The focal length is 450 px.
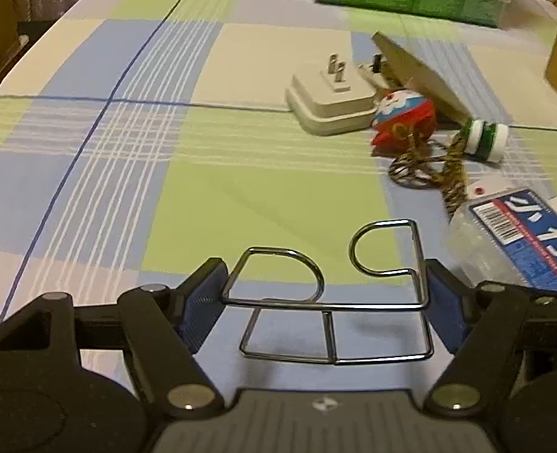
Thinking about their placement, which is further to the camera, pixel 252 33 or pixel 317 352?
pixel 252 33

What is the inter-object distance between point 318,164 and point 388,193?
5.4 cm

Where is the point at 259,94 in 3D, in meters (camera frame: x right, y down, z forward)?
(-0.017, -0.112, 0.376)

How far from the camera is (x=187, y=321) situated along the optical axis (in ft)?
0.369

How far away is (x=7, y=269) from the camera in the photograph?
234mm

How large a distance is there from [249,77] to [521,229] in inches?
11.15

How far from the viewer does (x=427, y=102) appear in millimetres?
306

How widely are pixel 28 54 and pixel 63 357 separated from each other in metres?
0.456

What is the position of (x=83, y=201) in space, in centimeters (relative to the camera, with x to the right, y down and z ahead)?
(-12.8, -1.3, 27.8)

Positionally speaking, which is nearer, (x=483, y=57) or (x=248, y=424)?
(x=248, y=424)

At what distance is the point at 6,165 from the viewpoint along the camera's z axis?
0.296m

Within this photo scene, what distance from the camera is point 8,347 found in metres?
0.077

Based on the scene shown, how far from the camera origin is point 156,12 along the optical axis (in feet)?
1.601

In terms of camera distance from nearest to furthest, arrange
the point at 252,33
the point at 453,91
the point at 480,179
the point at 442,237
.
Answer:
the point at 442,237
the point at 480,179
the point at 453,91
the point at 252,33

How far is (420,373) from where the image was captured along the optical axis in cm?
20.8

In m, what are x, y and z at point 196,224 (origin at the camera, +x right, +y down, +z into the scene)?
(-0.050, 0.000, 0.271)

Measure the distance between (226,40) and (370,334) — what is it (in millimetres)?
347

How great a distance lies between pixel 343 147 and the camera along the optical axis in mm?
334

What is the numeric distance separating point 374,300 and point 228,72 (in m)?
0.263

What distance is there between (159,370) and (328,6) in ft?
1.835

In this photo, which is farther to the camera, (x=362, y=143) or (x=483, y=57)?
(x=483, y=57)

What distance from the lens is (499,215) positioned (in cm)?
20.4

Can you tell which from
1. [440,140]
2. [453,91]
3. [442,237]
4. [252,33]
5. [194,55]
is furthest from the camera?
[252,33]
